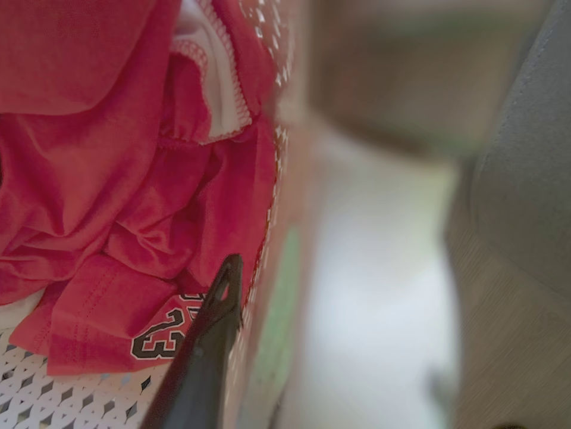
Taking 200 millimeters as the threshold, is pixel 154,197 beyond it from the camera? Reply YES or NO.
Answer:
NO
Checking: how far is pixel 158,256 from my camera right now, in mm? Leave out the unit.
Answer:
178
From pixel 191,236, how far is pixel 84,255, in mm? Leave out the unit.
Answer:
67
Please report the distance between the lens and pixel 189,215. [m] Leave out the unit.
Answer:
0.180
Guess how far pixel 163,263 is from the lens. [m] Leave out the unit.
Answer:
0.179
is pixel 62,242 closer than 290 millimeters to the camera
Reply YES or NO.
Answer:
YES
